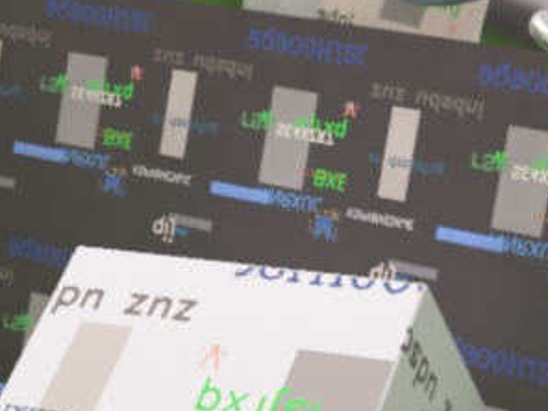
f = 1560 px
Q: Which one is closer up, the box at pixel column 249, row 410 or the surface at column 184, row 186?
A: The box at pixel column 249, row 410.
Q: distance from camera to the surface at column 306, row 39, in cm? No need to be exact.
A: 57 centimeters.
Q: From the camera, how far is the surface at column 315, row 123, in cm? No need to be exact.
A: 56 centimeters.
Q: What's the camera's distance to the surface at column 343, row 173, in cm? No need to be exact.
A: 55 centimeters.
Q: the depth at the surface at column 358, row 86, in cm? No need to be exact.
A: 55 centimeters.
